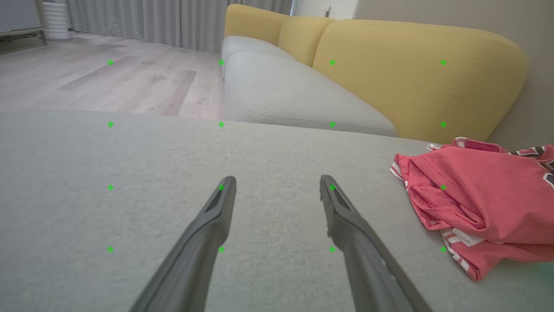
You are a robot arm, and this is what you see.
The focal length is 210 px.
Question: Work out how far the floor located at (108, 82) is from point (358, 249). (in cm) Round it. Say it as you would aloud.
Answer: one hundred ninety centimetres

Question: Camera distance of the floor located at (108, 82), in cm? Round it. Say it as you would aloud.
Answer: one hundred forty-two centimetres

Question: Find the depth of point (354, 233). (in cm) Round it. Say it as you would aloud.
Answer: seven centimetres

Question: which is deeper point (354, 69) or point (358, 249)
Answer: point (354, 69)

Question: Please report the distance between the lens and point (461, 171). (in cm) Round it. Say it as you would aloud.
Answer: twenty-four centimetres

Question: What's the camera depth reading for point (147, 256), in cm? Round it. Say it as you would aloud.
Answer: sixteen centimetres

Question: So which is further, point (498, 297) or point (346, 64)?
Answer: point (346, 64)

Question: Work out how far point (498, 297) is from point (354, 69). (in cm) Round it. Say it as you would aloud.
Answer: one hundred seven centimetres

